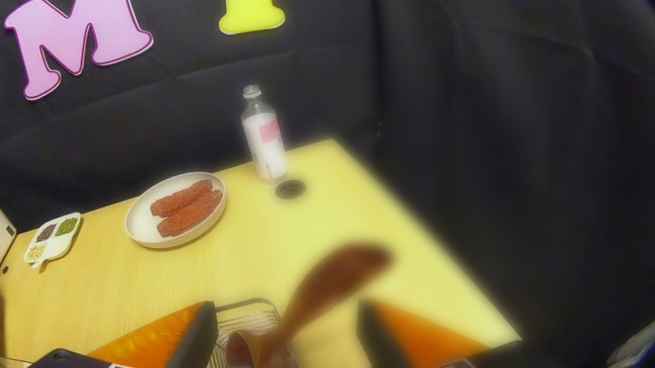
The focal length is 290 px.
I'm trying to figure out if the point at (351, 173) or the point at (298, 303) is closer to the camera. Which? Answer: The point at (298, 303)
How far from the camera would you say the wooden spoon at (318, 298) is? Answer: 4.8 inches
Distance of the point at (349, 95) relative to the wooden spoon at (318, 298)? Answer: 30.6 inches
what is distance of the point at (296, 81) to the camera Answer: 27.6 inches
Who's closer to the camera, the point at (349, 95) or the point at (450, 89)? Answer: The point at (450, 89)
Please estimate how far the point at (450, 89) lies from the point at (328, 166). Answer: 16.0 inches
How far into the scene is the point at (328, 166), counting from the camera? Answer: 21.7 inches
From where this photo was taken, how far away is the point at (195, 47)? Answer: 20.9 inches
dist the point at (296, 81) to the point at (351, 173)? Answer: 13.9 inches
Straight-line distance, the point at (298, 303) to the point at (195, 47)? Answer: 25.2 inches
